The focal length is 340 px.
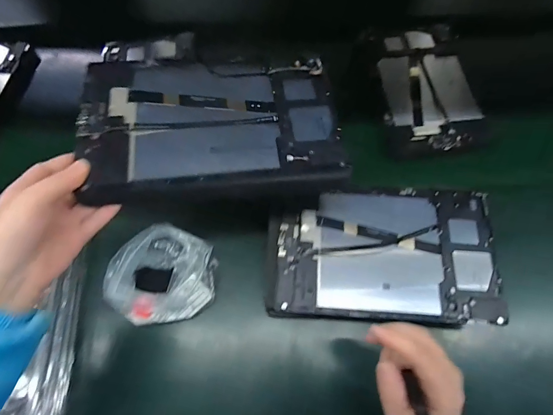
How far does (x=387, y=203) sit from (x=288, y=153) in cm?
15.7

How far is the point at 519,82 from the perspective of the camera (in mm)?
518

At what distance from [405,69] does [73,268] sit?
1.795ft

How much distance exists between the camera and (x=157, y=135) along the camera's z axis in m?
0.32

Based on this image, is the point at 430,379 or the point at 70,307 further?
the point at 70,307

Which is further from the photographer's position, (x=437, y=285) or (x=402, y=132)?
(x=402, y=132)

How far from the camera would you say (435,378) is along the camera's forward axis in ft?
0.81

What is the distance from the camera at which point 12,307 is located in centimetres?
24.1

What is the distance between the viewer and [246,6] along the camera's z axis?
931 mm

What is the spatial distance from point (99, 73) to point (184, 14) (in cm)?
69.5

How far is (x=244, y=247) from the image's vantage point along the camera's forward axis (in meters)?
0.42

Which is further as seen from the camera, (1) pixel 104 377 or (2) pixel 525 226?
(2) pixel 525 226

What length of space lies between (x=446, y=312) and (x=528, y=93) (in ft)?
1.25

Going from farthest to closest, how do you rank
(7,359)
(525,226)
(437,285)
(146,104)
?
(525,226) > (437,285) > (146,104) > (7,359)

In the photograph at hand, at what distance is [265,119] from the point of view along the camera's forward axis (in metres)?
0.33

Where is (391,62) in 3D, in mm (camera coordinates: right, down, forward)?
(182, -229, 537)

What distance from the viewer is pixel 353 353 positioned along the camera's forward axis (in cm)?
37.4

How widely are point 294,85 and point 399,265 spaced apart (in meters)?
0.23

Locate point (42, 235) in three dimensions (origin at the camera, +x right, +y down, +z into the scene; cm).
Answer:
(-17.6, 2.1, 25.5)

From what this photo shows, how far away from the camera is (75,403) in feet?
1.29

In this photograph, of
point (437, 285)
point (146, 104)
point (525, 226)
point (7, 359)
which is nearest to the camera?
point (7, 359)

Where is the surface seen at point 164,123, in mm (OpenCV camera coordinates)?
(-106, -79, 322)

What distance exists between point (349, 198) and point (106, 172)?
0.26 m
